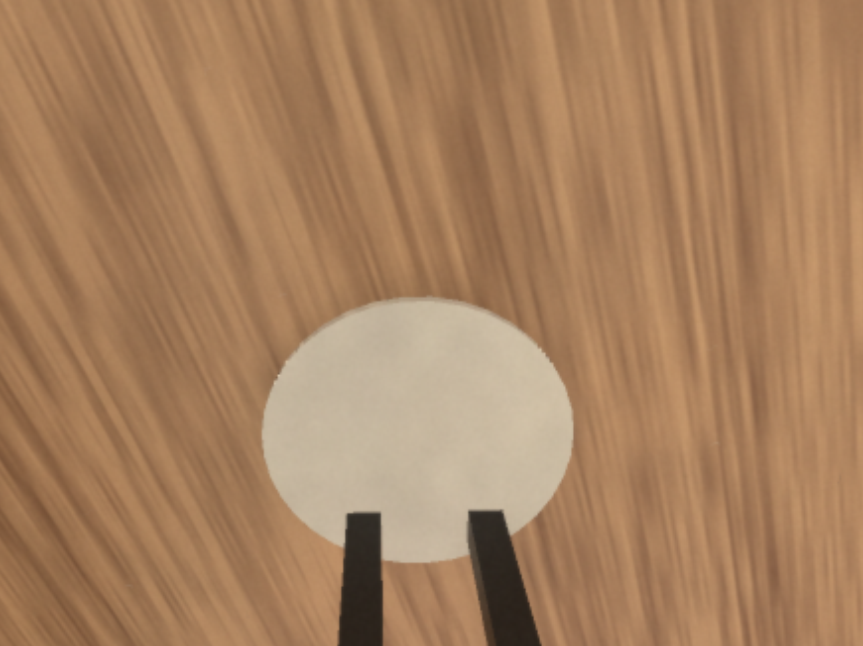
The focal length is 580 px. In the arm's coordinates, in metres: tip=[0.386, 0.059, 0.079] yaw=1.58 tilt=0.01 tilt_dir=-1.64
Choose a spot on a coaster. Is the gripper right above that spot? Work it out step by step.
Coaster: at (417, 425)
Going straight down, the gripper lands at: (418, 463)
Offset right in the image ~ -0.001 m
Offset up in the image ~ 0.015 m
Image right, in the arm's axes = (cos(yaw), sin(yaw)) = (cos(1.58), sin(1.58)) = (-0.009, 1.000)
Image up, in the arm's axes = (-sin(yaw), cos(yaw)) = (-1.000, -0.009)
Move = offset right * image right + offset up * image up = -0.001 * (-0.009, 1.000) + 0.015 * (-1.000, -0.009) = (-0.015, -0.001) m
New position = tip + move = (0.386, 0.059) + (-0.015, -0.001) = (0.371, 0.058) m
Distance to move = sqrt((-0.015)**2 + (-0.001)**2) = 0.015 m
Lined up (within 0.02 m)? 0.015 < 0.02, so yes
